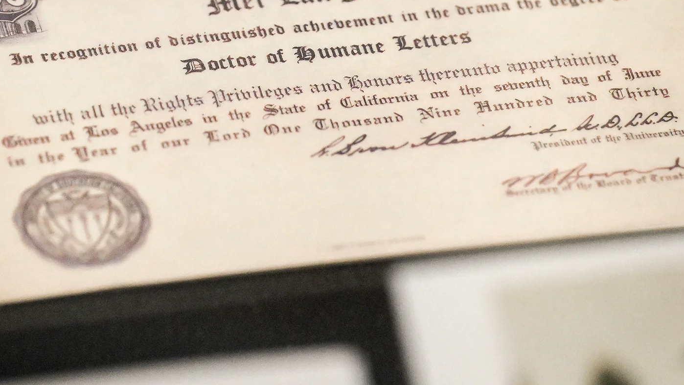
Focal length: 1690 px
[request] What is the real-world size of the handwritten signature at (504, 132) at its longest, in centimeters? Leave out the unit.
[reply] 16.1
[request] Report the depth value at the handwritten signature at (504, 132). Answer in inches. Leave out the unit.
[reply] 29.7
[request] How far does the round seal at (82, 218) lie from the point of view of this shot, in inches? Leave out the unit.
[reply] 28.2
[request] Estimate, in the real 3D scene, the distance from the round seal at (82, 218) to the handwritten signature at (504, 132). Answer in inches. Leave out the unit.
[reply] 7.5
